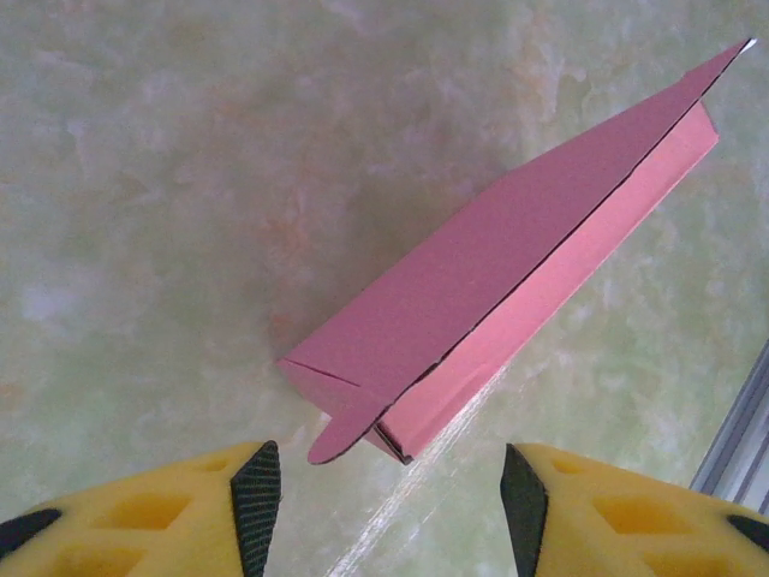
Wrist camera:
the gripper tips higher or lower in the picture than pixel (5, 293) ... lower
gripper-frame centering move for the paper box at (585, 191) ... right: 6.9 cm / up: 2.1 cm
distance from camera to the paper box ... 16.8 cm
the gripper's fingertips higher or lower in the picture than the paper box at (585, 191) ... lower
